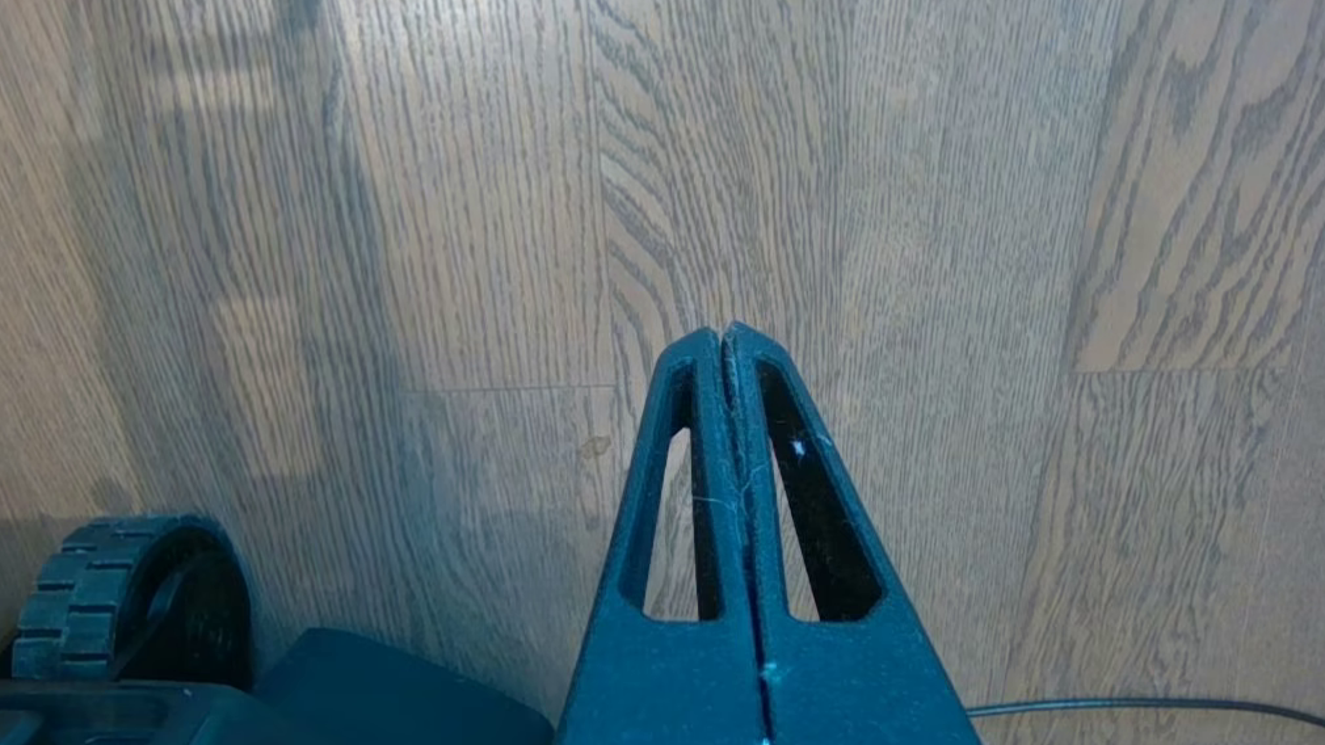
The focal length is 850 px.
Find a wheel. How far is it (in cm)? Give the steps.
Pixel: (134, 613)
Edge pixels: (32, 595), (249, 601)
Apparent size = sqrt((249 - 32)^2 + (601 - 595)^2) = 217 px
Physical size: about 11.9 cm
Distance = focal length * physical size / apparent size = 850 * 11.9 / 217 = 46.6 cm
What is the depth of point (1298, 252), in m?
0.44
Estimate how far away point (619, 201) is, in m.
0.44
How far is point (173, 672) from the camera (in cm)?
46.4
